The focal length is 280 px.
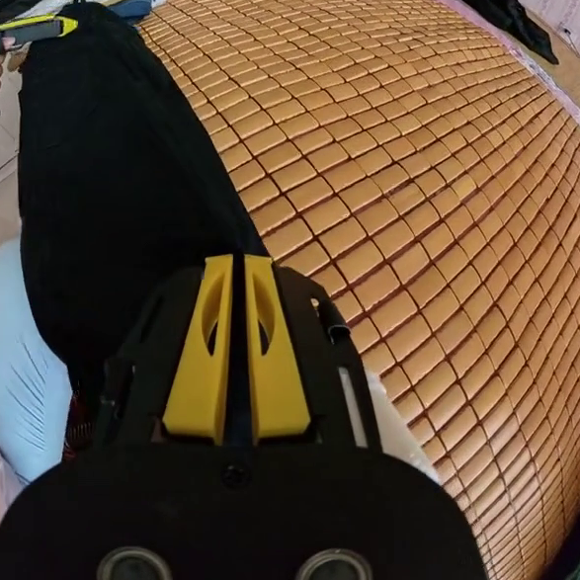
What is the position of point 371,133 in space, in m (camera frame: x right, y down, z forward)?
(0.092, -0.160, 0.260)

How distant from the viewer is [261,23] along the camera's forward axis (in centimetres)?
30.2

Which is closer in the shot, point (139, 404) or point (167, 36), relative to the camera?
point (139, 404)

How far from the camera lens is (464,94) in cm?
29.9

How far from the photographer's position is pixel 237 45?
280 millimetres

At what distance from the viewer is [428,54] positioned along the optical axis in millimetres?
306

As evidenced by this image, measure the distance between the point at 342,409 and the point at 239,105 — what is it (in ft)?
0.984

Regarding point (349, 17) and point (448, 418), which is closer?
point (448, 418)

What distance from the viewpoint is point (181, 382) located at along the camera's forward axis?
0.066 metres

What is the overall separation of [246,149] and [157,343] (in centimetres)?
22.6

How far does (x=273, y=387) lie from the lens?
7.0 cm

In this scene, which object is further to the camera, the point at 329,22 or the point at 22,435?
the point at 329,22

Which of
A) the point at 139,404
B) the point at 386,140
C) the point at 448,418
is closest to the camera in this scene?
the point at 139,404

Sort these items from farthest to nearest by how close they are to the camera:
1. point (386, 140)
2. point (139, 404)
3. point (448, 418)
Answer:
point (386, 140)
point (448, 418)
point (139, 404)

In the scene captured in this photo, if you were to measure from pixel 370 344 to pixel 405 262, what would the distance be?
7.7 cm

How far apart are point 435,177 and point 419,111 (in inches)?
3.96

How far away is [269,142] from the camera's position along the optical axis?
24.4 cm

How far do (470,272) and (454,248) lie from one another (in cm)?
2.8

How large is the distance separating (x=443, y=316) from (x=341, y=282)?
98 mm

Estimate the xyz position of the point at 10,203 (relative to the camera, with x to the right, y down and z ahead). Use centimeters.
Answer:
(-124.8, -36.2, 77.9)

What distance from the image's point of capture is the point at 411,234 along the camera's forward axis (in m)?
0.238

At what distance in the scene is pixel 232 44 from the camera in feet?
0.919

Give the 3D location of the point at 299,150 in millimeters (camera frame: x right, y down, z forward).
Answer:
(13, -133, 246)
